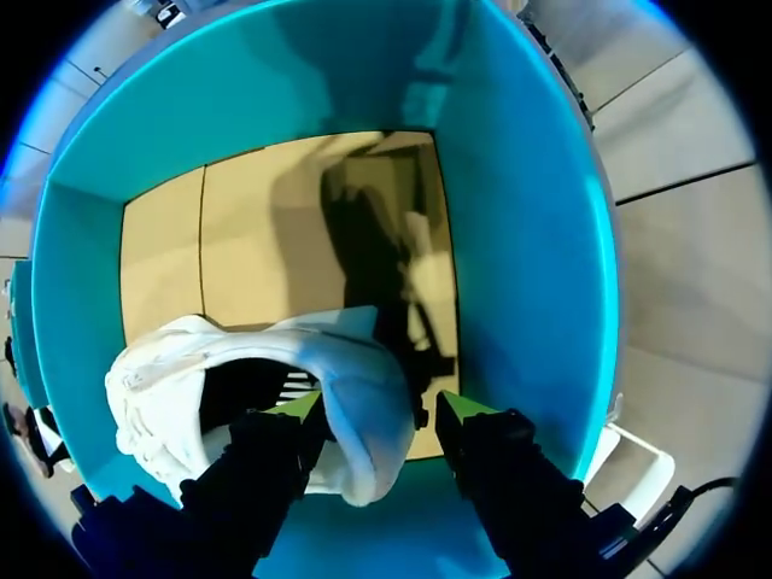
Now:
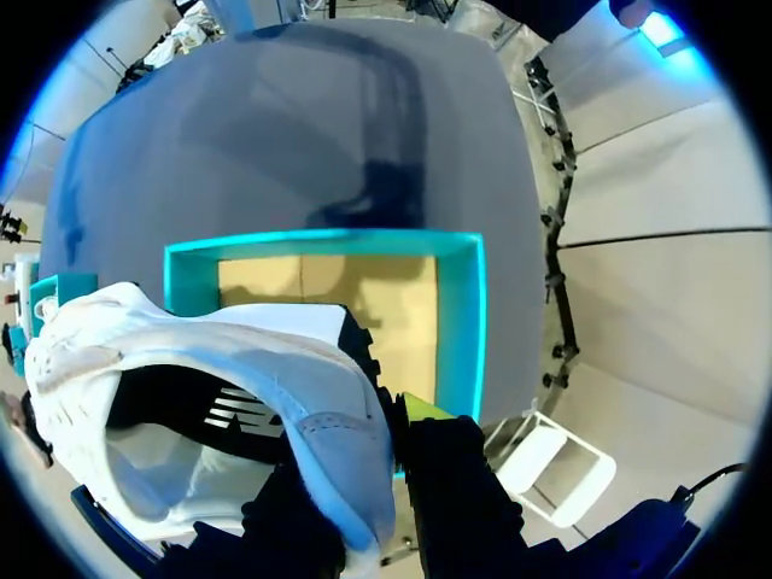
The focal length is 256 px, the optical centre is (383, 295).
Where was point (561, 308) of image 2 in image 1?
hidden
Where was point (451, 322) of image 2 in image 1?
[482, 222]
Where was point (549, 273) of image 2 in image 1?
hidden
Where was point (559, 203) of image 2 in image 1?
hidden
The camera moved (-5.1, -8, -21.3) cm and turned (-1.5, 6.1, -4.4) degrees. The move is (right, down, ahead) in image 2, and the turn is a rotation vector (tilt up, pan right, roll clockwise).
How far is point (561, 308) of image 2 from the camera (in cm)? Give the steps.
Same point in image 1: hidden, so can't triangulate
Estimated depth ~ 133.6 cm
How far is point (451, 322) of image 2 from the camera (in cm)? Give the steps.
Same point in image 1: (482, 222)
Lens distortion: too large to triangulate
Estimated depth ~ 35.1 cm
